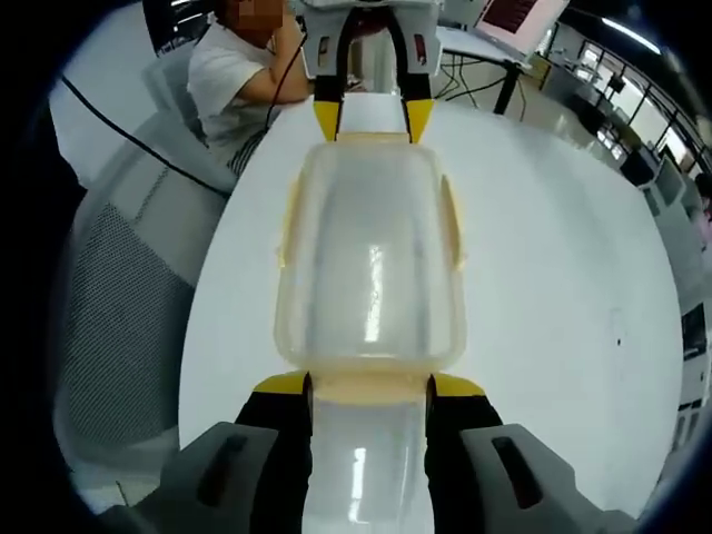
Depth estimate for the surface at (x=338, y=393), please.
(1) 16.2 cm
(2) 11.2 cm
2
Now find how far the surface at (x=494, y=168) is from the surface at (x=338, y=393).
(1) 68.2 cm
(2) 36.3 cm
2
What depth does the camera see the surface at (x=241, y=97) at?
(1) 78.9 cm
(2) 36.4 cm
2
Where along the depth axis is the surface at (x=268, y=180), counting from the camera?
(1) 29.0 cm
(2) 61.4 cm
1
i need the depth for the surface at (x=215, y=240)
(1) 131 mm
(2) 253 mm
2
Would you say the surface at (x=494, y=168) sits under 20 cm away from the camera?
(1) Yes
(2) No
2
